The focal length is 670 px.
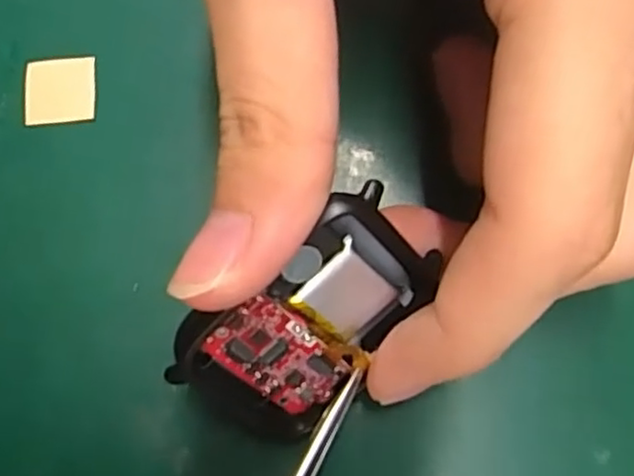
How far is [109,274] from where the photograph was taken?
14.2 centimetres

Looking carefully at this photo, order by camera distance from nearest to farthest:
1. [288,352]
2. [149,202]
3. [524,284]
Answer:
[524,284]
[288,352]
[149,202]

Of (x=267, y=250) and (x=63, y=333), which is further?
(x=63, y=333)

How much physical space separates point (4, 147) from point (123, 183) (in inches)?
1.12

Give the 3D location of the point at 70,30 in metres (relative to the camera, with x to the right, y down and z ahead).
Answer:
(-0.057, -0.048, 0.155)

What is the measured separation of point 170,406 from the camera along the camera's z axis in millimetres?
136

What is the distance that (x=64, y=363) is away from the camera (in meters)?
0.138

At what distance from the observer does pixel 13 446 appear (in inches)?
5.31

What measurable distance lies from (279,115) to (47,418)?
8.0cm

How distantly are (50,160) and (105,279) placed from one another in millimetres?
31

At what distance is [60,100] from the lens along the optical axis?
0.151 meters

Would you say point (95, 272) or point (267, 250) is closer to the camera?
point (267, 250)

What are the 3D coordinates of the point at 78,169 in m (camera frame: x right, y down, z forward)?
(-0.053, -0.015, 0.149)

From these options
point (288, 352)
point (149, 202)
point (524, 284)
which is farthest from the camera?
point (149, 202)

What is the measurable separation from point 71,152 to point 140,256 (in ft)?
0.097

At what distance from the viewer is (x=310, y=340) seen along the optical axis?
12.3cm

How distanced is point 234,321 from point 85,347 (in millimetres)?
42

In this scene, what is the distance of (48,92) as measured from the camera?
15.1 cm

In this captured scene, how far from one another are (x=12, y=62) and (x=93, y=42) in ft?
0.062

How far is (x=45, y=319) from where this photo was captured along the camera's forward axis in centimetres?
14.1

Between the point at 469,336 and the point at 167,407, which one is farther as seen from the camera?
the point at 167,407

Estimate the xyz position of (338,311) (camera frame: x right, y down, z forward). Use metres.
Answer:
(0.004, 0.013, 0.124)

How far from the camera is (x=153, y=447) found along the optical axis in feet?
0.442
